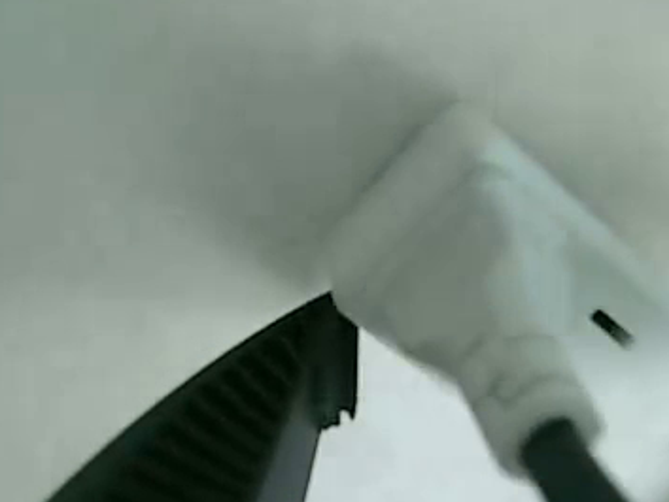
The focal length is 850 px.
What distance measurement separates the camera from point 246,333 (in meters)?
0.130

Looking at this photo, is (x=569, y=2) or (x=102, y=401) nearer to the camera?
(x=569, y=2)

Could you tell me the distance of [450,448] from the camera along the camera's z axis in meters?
0.138

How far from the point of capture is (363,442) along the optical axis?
0.451 ft

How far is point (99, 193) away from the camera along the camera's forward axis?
4.81 inches

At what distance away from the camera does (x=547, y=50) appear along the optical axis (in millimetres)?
114

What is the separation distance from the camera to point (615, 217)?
0.124 m

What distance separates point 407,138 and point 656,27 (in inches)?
1.49

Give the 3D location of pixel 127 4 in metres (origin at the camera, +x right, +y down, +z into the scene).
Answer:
(-0.027, -0.032, 0.112)

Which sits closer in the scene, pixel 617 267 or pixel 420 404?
pixel 617 267

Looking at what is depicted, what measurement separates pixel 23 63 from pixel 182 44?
21mm

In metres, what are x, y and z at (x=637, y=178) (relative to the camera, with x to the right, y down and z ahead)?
(0.044, -0.011, 0.121)

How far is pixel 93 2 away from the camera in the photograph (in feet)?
0.369

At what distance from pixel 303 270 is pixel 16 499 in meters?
0.059

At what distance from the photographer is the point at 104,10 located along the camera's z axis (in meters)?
0.113

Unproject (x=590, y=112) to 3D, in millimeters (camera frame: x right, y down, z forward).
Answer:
(36, -20, 118)

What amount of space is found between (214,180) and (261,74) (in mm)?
17

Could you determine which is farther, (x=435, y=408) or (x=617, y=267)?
(x=435, y=408)

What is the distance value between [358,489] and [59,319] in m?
0.054

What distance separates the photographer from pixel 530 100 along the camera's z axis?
0.384 feet

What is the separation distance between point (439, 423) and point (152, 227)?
0.054 meters
